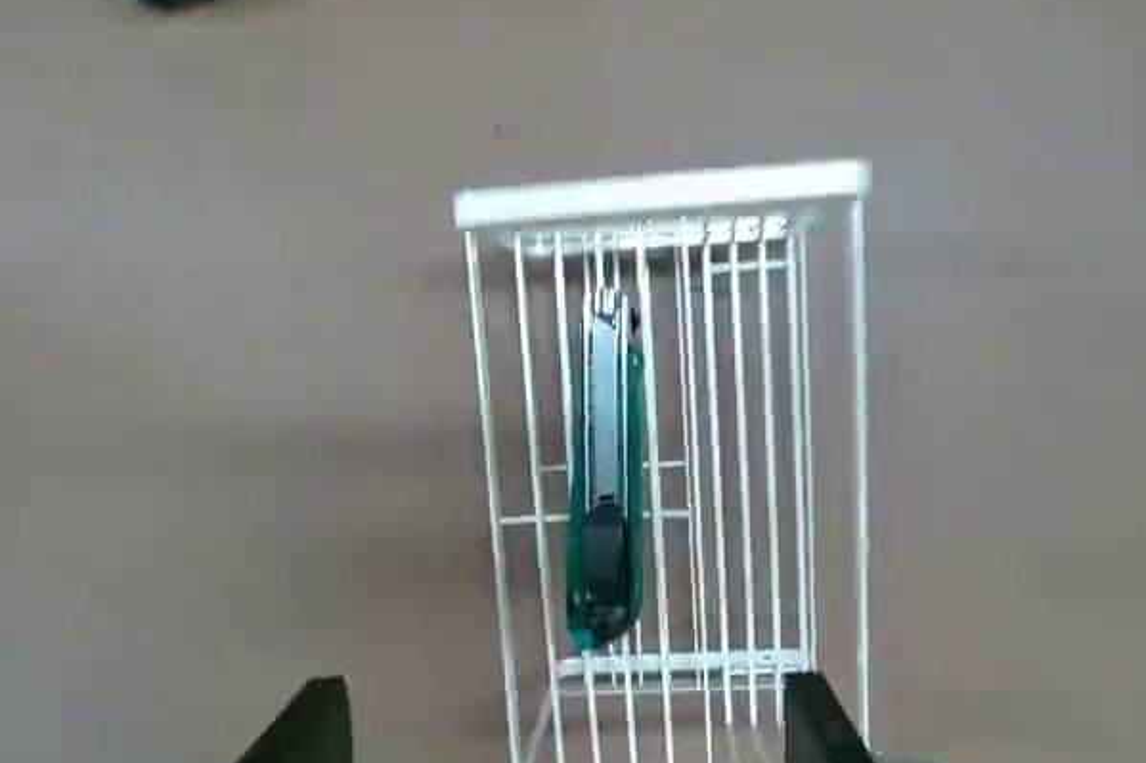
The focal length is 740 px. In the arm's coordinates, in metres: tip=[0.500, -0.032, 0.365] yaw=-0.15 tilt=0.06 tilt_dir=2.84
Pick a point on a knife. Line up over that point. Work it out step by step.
Knife: at (603, 482)
Where the gripper would land: (628, 473)
Offset right in the picture ≈ -0.013 m
Offset up in the picture ≈ -0.004 m
Picture right, in the arm's axes = (cos(yaw), sin(yaw)) = (cos(-0.15), sin(-0.15)) = (0.989, -0.149)
Picture up, in the arm's axes = (-sin(yaw), cos(yaw)) = (0.149, 0.989)
Move = offset right × picture right + offset up × picture up = -0.013 × (0.989, -0.149) + (-0.004) × (0.149, 0.989) = (-0.013, -0.002) m
Goal = tip + move = (0.500, -0.032) + (-0.013, -0.002) = (0.487, -0.034) m
Length of the move = √((-0.013)² + (-0.002)²) = 0.013 m
Lined up before moving (within 0.02 m)? 0.013 < 0.02, so yes
